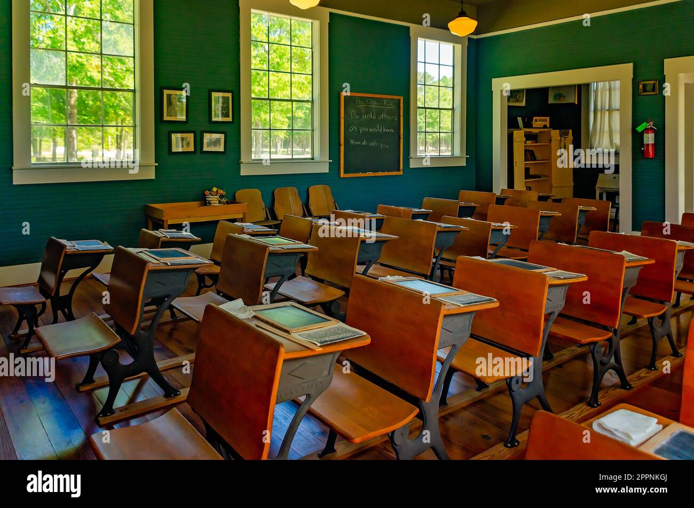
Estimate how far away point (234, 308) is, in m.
2.348
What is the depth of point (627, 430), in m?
1.442
